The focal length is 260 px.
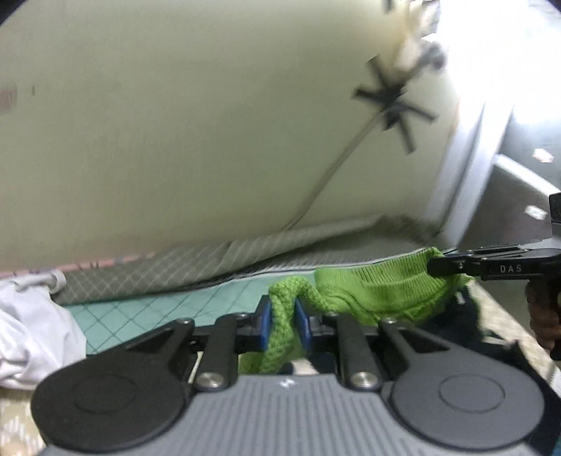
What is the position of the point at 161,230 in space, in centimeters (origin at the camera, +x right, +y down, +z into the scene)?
(-14.3, -1.2, 28.5)

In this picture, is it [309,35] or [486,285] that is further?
[486,285]

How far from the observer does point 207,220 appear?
0.31m

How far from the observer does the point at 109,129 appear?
0.665ft

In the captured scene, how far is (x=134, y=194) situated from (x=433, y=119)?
1.694ft

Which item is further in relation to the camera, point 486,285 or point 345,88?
point 486,285

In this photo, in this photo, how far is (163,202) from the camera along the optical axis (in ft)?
0.89

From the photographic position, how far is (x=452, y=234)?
0.51 metres

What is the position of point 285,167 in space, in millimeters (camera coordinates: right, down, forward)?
(1, -92, 326)

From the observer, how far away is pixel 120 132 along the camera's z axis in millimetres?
210

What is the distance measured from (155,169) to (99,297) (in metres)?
0.15

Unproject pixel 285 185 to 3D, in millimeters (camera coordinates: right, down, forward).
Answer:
(2, -72, 341)

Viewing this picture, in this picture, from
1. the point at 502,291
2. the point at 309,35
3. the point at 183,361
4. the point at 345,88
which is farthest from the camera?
the point at 502,291

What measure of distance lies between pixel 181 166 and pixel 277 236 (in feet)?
0.48

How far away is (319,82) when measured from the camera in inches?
11.14

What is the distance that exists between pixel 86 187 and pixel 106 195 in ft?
0.08

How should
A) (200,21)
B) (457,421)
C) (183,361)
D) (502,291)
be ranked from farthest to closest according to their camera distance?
(502,291), (200,21), (183,361), (457,421)

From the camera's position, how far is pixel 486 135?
405 mm

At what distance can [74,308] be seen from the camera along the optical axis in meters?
0.20

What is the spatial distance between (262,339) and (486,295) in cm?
47.8

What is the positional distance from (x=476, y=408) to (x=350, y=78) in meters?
0.36

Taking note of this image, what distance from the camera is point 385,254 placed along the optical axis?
423 millimetres

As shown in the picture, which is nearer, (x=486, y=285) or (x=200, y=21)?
(x=200, y=21)
